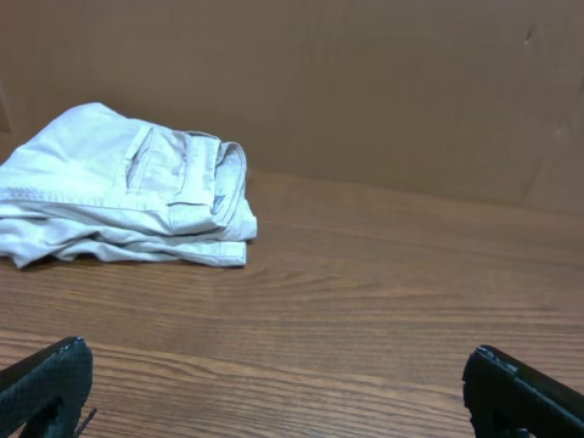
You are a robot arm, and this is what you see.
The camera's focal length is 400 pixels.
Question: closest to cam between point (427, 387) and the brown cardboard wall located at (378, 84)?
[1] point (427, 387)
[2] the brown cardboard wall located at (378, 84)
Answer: 1

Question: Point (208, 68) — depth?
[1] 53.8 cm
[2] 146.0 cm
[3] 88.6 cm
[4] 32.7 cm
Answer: 1

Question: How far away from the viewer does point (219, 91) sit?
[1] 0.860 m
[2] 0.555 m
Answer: 2

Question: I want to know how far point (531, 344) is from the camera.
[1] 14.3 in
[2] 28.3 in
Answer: 1

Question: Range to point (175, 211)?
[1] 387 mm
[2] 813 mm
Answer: 1

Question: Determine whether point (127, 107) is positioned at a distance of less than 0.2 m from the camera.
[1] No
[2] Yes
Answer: 1

